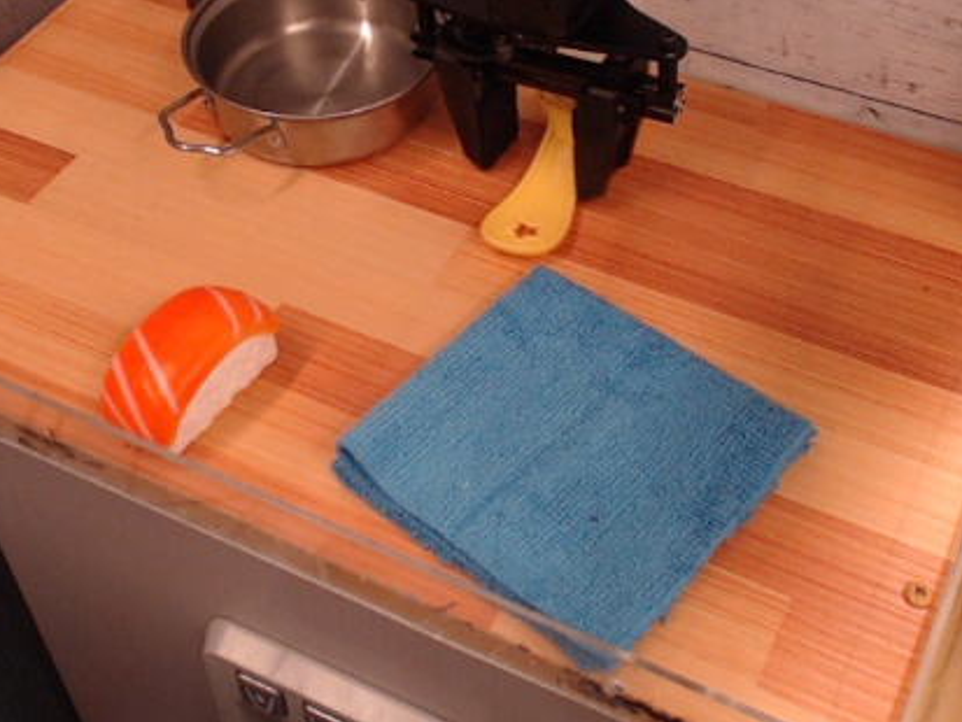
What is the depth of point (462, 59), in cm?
48.6
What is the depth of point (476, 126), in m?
0.502
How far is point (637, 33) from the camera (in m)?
0.459
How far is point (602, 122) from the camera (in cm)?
46.9
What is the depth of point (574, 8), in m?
0.459
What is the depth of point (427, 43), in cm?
50.0
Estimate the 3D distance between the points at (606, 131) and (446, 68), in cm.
6.2
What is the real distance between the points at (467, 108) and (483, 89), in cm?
0.9
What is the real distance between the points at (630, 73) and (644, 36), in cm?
1.3
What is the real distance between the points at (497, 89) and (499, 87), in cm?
0.2
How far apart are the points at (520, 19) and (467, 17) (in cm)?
2.2
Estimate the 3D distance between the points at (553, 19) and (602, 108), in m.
0.033
